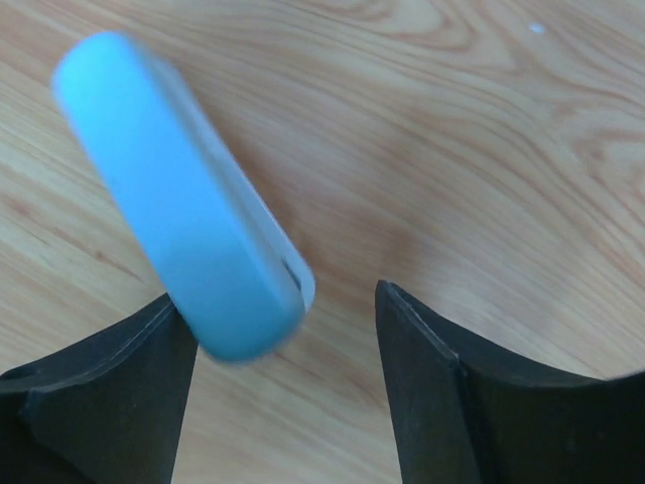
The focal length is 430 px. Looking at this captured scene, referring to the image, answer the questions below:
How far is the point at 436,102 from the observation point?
0.148 m

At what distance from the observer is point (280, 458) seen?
169mm

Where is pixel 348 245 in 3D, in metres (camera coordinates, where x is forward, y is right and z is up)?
(0.156, 0.009, -0.001)

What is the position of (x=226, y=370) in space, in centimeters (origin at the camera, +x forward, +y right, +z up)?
(16.5, -3.7, -5.0)

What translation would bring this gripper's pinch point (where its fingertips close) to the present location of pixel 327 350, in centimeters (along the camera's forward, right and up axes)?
(1.3, 1.9, -2.3)

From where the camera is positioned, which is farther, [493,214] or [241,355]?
[493,214]

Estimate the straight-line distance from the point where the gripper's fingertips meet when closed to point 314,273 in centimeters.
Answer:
1.9

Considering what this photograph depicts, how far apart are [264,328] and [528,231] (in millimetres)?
98

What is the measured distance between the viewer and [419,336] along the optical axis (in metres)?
0.097

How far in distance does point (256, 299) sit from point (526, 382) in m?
0.065

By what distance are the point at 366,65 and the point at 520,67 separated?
0.050 m

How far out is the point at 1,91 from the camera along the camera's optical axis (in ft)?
0.507

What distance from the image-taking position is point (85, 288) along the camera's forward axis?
6.43 inches

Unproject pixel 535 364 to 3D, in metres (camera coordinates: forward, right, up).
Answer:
(0.080, 0.038, -0.022)

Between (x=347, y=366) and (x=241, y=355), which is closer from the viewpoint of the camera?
(x=241, y=355)

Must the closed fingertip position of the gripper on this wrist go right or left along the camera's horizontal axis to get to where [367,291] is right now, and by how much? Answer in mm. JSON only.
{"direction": "right", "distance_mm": 34}

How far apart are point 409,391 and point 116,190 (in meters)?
0.092

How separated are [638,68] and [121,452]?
179 millimetres

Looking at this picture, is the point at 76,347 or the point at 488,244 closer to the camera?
the point at 76,347

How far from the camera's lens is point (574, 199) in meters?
0.150

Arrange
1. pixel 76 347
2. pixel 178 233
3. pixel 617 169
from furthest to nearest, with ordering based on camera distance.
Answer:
pixel 617 169, pixel 178 233, pixel 76 347

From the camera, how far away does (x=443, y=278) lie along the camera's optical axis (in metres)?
0.156

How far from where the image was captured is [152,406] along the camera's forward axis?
0.305 feet

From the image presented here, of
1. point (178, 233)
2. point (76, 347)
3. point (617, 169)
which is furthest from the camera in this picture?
point (617, 169)

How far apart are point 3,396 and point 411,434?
0.281 ft

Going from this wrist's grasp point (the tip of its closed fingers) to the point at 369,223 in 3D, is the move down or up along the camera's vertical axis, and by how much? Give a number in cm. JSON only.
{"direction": "up", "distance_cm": 2.4}

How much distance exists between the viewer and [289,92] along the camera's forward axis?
150mm
